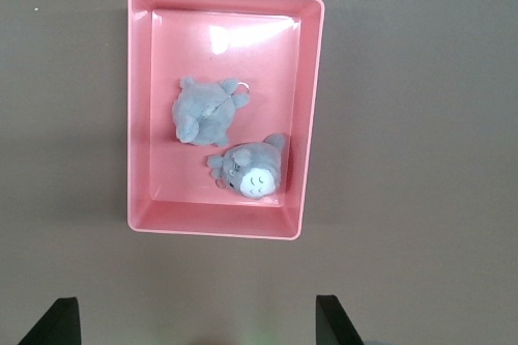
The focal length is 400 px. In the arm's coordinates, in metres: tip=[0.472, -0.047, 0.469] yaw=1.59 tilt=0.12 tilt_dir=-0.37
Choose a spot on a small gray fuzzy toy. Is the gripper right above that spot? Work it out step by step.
Small gray fuzzy toy: at (206, 106)
Spot straight below the gripper: (226, 131)
Error right in the image ~ -0.025 m
Error up in the image ~ 0.040 m
Image right, in the arm's axes = (cos(yaw), sin(yaw)) = (cos(1.59), sin(1.59)) = (-0.019, 1.000)
Image up, in the arm's axes = (-sin(yaw), cos(yaw)) = (-1.000, -0.019)
Move = error right * image right + error up * image up = -0.025 * (-0.019, 1.000) + 0.040 * (-1.000, -0.019) = (-0.040, -0.026) m
New position = tip + move = (0.472, -0.047) + (-0.040, -0.026) = (0.432, -0.073) m
Length of the move = sqrt((-0.040)**2 + (-0.026)**2) = 0.048 m
Lined up (within 0.02 m)? 0.048 >= 0.02, so no
